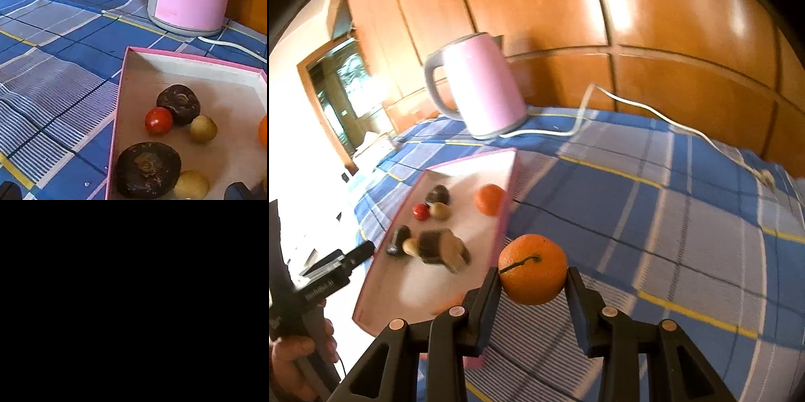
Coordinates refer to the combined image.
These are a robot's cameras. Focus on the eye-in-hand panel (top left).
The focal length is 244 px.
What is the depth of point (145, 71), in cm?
29.8
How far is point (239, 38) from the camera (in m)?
0.418
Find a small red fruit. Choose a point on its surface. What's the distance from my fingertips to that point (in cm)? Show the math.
Where the fingertips would meet: at (121, 174), depth ≈ 13.1 cm
Small red fruit: at (158, 120), depth ≈ 21.4 cm
Ahead = object depth - fingertip depth = 21.4 - 13.1 = 8.3 cm
Right of the fingertips ≈ 3.3 cm
Down from the fingertips ≈ -2.6 cm
Total distance = √(ahead² + right² + down²) = √(8.3² + 3.3² + (-2.6)²) = 9.3 cm
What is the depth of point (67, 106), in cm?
25.0
